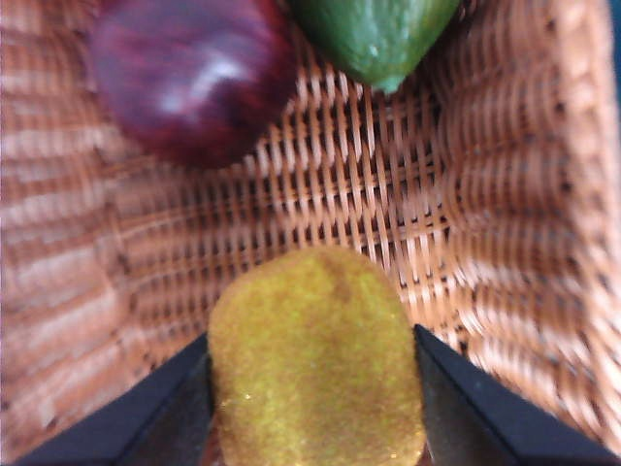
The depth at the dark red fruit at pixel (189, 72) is 4.6 in.
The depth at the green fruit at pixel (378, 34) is 5.0 in.
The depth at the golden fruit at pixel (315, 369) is 3.6 in.
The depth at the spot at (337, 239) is 6.9 in.
